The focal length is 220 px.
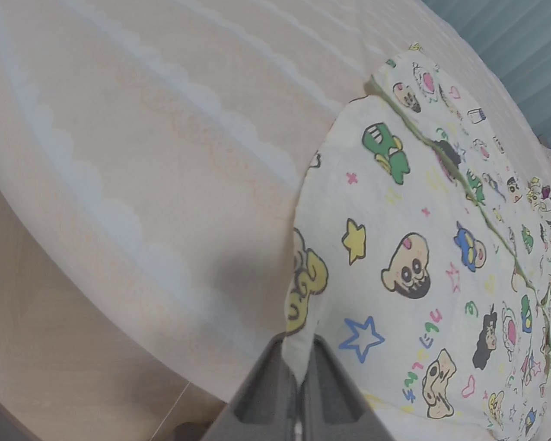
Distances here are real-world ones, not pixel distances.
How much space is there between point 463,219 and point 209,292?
204 millimetres

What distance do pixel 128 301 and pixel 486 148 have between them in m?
0.436

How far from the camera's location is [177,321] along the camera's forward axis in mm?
92

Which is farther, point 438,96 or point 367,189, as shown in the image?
point 438,96

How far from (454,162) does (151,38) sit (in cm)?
28.1

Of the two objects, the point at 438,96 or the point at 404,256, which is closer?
the point at 404,256

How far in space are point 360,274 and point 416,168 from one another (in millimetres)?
102

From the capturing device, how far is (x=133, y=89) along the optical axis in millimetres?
109

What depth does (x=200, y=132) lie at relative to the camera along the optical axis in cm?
11.3

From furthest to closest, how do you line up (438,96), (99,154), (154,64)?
(438,96), (154,64), (99,154)

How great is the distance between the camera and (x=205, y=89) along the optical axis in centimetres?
12.2

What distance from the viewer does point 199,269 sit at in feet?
0.315

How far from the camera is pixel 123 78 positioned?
0.109 m

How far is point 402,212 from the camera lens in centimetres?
12.9

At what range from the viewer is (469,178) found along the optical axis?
17.9 cm

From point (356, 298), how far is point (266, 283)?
0.045 meters

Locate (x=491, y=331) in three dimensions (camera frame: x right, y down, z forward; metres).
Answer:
(0.190, 0.100, 0.132)

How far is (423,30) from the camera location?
1.216 ft

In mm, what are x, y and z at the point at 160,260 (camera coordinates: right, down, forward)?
(-51, 17, 93)

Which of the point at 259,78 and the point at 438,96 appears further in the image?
the point at 438,96

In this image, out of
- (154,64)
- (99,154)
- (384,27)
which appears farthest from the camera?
(384,27)

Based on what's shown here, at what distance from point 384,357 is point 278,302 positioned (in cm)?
6.5

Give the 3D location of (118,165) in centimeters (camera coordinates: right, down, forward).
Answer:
(-7.7, -2.6, 9.6)
